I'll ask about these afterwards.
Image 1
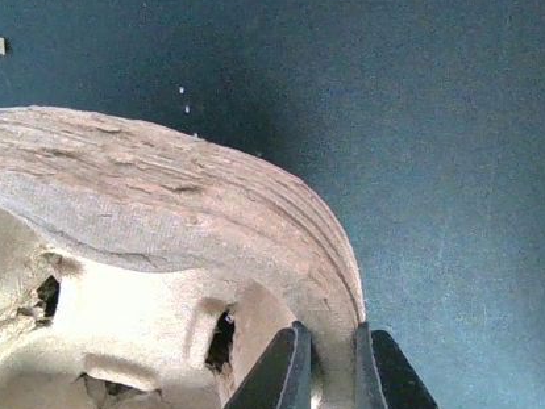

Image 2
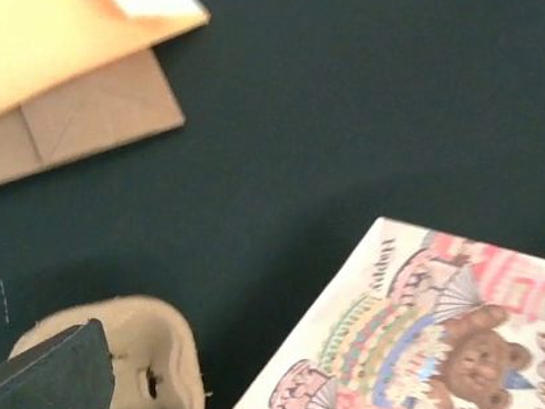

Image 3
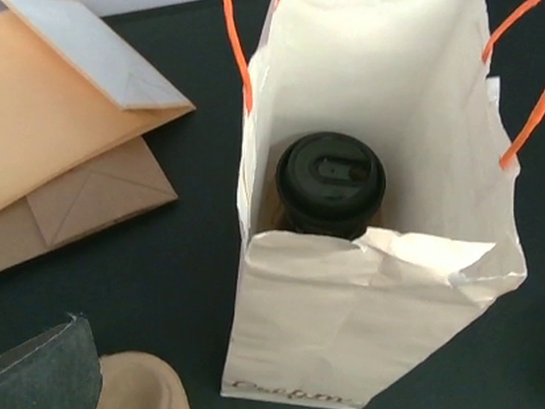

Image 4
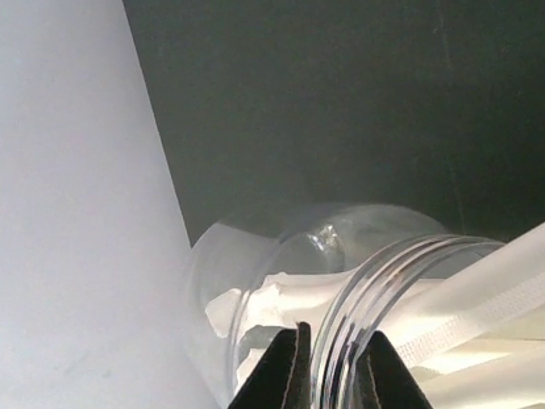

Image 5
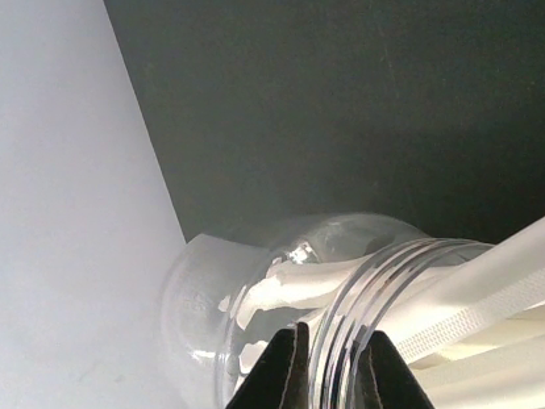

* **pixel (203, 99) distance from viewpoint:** 24.3 cm.
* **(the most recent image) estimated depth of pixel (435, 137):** 13.6 cm.
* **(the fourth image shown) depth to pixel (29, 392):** 39.1 cm.
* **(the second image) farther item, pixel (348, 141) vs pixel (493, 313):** Pixel (348, 141).
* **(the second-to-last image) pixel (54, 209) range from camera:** 36.9 cm.
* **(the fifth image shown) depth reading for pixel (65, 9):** 34.9 cm.
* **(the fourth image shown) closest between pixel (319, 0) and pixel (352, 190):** Pixel (319, 0).
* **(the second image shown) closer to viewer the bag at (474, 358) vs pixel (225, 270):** The bag at (474, 358).
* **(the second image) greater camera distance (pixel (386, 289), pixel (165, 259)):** Pixel (165, 259).
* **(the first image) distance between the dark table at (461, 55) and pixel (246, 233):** 9.1 cm.
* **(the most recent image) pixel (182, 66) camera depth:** 24.7 cm.
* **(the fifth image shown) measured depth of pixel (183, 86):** 25.5 cm.
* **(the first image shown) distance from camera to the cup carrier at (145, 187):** 8.8 cm.
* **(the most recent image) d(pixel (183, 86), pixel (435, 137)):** 15.3 cm.
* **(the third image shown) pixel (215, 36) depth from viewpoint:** 63.8 cm.
